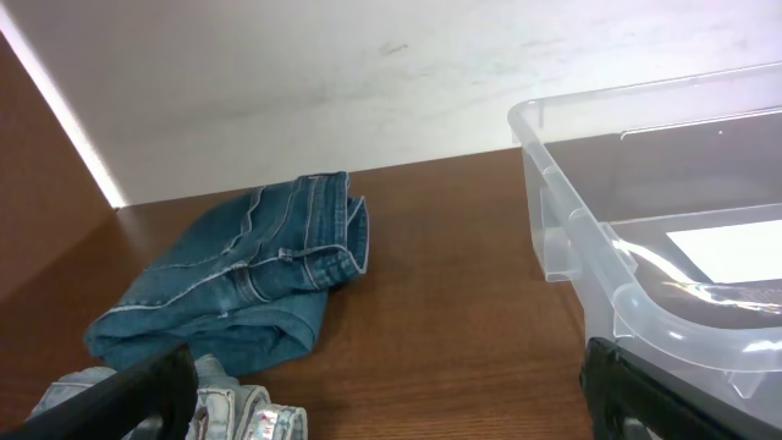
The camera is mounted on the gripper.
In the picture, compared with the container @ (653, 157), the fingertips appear lower.
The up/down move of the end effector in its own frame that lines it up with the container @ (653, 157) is 32 mm down.
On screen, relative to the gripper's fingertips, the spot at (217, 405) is lower.
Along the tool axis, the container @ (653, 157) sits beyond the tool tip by 272 mm.
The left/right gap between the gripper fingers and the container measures 234 mm to the right.
